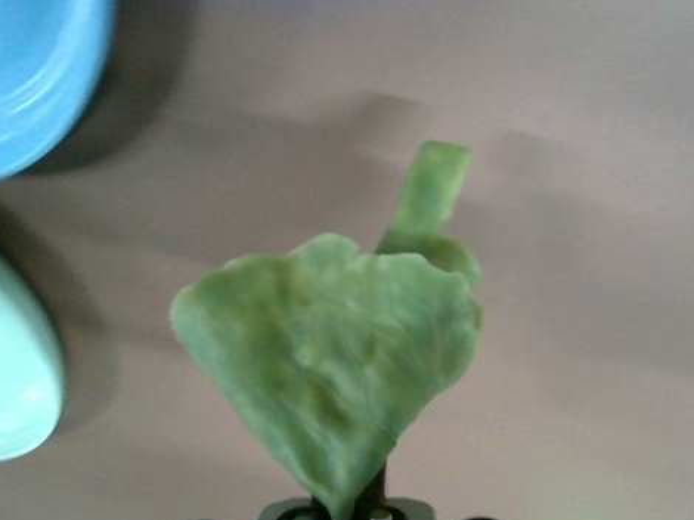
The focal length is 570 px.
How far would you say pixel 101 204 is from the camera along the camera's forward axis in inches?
9.45

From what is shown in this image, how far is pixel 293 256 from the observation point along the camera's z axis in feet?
0.431

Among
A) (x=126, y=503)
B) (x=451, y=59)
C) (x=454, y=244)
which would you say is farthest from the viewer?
(x=126, y=503)

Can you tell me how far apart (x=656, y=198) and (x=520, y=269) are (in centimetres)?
5.4

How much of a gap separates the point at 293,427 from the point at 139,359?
0.636 ft

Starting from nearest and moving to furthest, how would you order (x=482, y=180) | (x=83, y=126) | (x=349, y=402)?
(x=349, y=402) < (x=482, y=180) < (x=83, y=126)

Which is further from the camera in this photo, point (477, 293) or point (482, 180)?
point (477, 293)

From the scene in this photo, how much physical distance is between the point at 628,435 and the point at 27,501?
0.396 meters

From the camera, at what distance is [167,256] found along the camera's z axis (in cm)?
24.9

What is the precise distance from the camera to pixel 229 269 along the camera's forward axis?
13.0cm

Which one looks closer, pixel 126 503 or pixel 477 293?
pixel 477 293

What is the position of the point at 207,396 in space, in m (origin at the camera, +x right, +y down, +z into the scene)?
(-0.071, 0.070, 0.300)

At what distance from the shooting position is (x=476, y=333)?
0.447ft

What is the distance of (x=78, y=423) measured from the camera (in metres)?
0.340

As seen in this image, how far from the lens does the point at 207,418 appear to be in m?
0.312

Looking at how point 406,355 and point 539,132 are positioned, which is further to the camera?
point 539,132

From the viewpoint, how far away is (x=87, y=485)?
0.383 meters

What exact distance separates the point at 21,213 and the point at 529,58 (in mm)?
214

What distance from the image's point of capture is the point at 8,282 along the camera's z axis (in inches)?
9.95

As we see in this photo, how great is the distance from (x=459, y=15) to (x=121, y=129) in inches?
5.06

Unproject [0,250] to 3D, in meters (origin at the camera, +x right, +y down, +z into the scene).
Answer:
(-0.155, -0.004, 0.268)

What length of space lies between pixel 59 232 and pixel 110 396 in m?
0.107

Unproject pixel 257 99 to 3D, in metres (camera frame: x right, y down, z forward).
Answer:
(-0.030, -0.055, 0.198)
